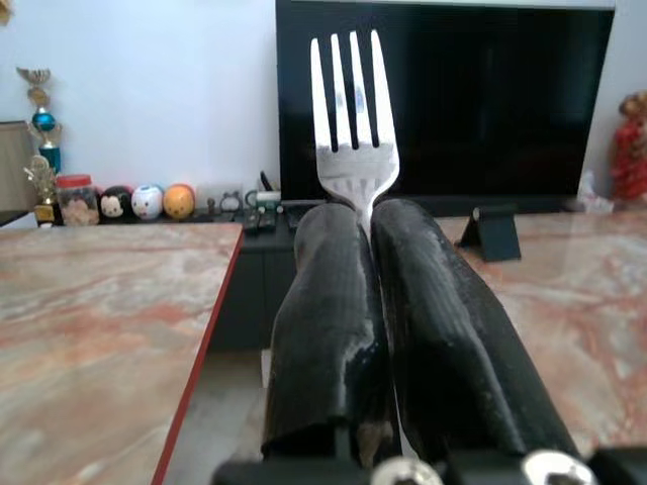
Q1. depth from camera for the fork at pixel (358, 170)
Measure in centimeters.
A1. 11.0

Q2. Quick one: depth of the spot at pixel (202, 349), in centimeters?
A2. 40.7

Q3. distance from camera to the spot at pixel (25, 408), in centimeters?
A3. 32.2

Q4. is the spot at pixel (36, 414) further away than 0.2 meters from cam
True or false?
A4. true

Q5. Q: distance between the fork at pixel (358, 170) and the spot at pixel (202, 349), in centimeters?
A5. 35.0

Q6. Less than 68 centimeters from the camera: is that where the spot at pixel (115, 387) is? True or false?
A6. true

